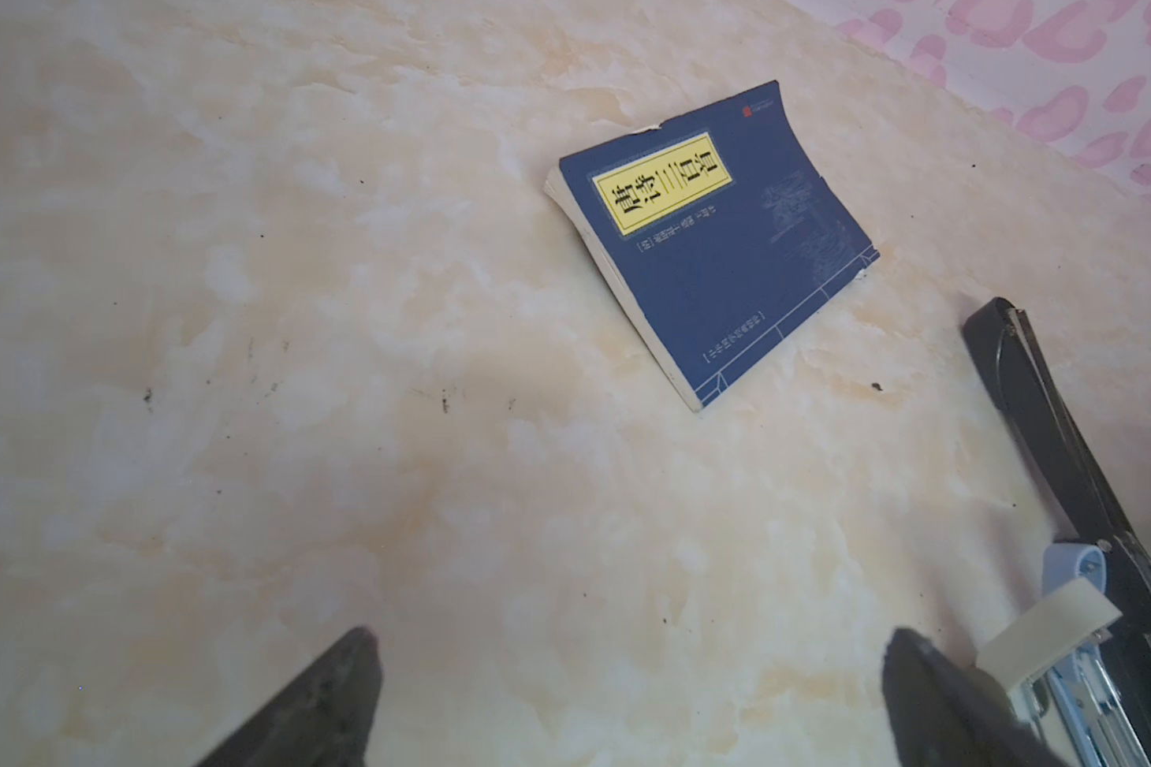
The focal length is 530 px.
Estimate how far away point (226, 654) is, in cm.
16.0
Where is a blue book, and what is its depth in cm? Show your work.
Position in the image: (722, 240)
Endpoints: (655, 127), (789, 333)
Span in the image = √((789 - 655)² + (333 - 127)²) = 246 px
Real span ≈ 12.7 cm
Distance = focal length · real span / span in the image = 530 · 12.7 / 246 = 27.4 cm
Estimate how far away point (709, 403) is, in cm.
24.9
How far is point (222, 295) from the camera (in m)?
0.201
